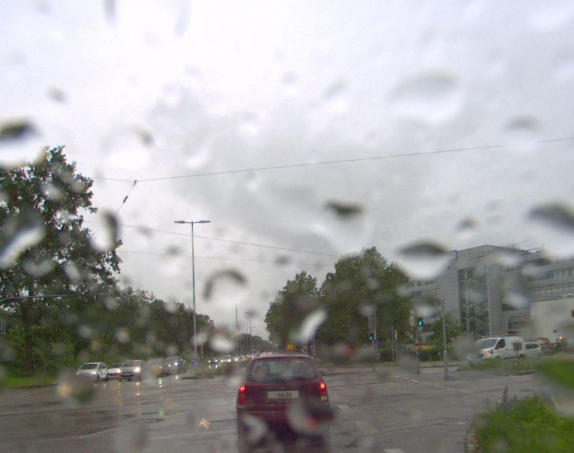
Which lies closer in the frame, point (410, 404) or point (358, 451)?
point (358, 451)

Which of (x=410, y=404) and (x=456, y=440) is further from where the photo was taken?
(x=410, y=404)

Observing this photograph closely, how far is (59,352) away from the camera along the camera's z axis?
185 ft

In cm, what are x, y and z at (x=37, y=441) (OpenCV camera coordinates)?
(-460, 383, 846)

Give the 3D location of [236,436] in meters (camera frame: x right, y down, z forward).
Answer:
(-0.82, 3.31, 7.69)

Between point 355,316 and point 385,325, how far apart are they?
406cm

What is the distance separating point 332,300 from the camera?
2975 inches

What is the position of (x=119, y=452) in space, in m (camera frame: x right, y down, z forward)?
(-2.64, 3.46, 7.30)

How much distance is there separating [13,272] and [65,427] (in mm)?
42104

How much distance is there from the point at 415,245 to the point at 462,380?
8732 mm

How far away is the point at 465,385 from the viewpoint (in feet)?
58.0

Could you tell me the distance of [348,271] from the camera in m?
72.3

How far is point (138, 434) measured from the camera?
29.1ft

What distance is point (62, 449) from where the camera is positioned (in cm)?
761

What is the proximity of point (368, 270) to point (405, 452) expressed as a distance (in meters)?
63.2

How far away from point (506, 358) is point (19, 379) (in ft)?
116

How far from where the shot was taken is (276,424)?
304 inches

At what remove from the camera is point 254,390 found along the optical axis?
7.91m

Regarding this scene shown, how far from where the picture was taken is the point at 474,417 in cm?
732

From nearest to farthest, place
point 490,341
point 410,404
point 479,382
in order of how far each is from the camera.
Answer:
point 410,404 < point 479,382 < point 490,341

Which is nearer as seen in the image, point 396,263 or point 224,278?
point 224,278

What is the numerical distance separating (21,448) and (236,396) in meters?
3.87

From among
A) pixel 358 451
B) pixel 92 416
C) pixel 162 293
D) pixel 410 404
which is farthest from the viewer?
pixel 162 293
